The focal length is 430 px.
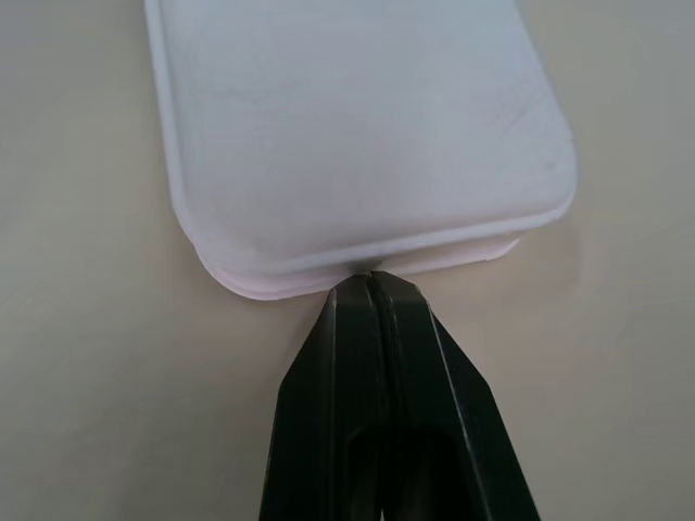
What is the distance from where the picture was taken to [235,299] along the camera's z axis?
0.100 metres

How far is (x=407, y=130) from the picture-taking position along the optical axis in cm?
9.5

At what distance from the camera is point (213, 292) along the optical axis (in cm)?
9.9

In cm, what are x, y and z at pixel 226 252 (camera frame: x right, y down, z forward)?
(-2.1, -0.1, 7.8)

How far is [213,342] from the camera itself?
9.5 cm

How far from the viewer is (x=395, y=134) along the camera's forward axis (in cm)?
9.3

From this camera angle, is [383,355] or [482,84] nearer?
[383,355]

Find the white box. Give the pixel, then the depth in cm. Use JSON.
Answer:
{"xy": [348, 118], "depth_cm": 9.3}

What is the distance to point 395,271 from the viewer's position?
0.327 feet

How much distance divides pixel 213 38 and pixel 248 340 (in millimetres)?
69

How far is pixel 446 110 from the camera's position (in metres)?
0.099

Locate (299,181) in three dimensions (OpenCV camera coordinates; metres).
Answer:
(-0.009, -0.016, 0.087)

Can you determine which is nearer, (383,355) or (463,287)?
(383,355)

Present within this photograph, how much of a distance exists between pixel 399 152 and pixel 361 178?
0.011 meters

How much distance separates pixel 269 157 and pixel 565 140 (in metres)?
0.068

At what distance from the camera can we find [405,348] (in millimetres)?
63
